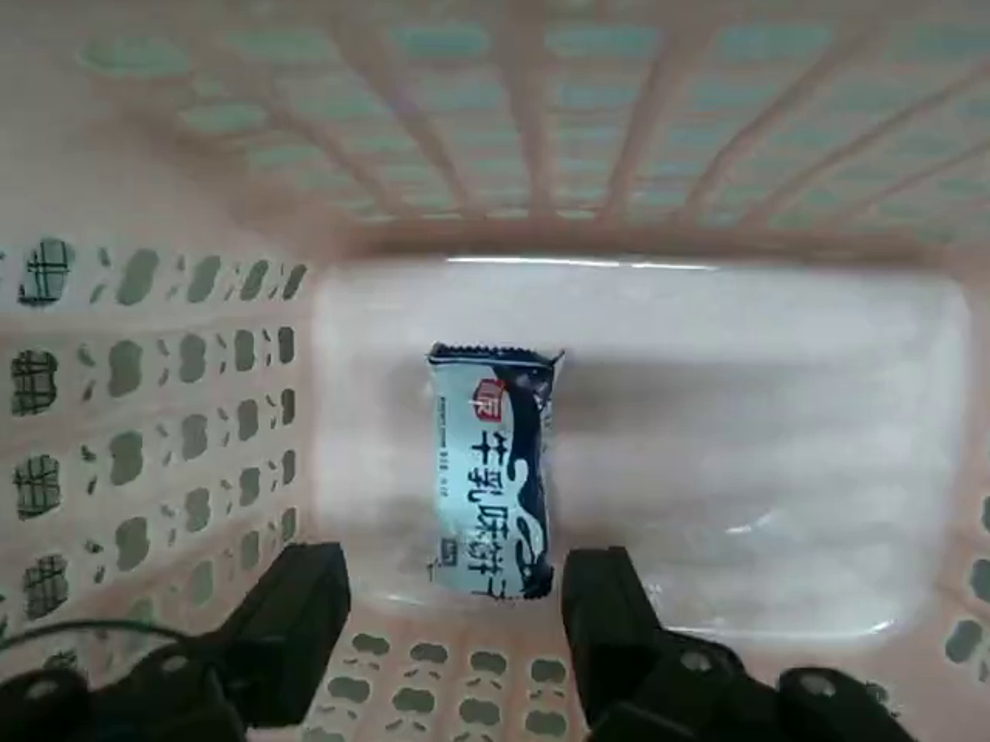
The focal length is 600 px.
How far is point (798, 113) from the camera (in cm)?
10.1
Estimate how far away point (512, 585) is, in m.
0.21
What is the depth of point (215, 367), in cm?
17.3
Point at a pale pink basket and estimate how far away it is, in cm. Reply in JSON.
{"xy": [720, 200], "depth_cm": 16.4}
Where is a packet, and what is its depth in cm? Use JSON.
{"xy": [492, 393], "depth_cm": 20.5}
